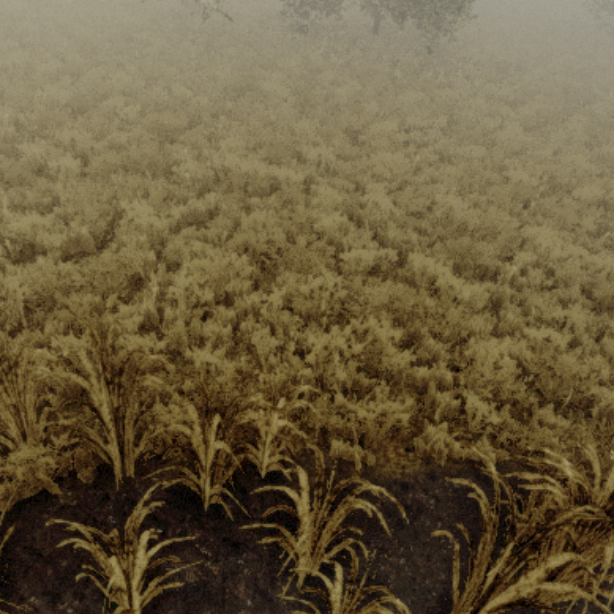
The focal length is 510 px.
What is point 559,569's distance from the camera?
4094 millimetres

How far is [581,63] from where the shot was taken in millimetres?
21614

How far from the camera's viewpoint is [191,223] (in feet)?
26.4

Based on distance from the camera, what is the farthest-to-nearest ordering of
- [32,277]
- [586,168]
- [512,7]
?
[512,7] > [586,168] > [32,277]

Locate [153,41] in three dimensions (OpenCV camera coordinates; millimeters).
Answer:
(-4693, -8148, 14549)

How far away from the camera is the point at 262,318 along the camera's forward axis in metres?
6.23

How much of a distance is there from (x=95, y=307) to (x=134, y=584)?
3.40 metres

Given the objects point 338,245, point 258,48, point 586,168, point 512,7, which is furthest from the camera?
point 512,7

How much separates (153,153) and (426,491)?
6.93 metres

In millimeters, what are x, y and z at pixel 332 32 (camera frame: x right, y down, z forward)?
(992, -10801, 18467)

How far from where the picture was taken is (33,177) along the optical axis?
7767mm

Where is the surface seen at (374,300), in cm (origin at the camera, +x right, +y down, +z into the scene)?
(84, -12, 627)

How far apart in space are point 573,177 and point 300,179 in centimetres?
648

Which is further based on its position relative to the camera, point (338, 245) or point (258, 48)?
point (258, 48)

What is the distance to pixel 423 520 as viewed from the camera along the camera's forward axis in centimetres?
484

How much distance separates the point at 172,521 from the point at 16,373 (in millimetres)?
1771

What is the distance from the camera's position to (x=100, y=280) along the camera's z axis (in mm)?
6182

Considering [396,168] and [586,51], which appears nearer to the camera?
[396,168]

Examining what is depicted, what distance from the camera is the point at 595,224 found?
9.24 metres

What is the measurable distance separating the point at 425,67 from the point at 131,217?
12917 millimetres

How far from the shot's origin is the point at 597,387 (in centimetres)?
583

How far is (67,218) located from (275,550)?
566 cm
